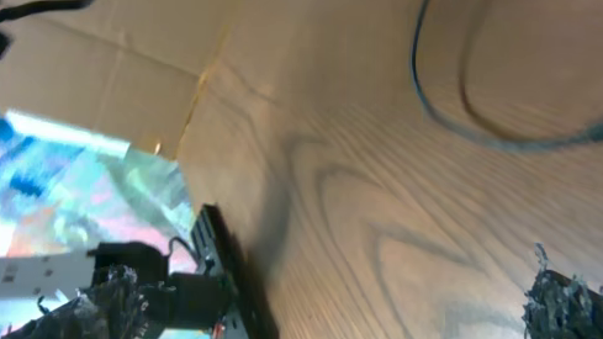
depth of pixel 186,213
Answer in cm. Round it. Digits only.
106
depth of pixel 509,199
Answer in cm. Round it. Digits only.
24
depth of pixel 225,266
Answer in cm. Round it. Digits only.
50
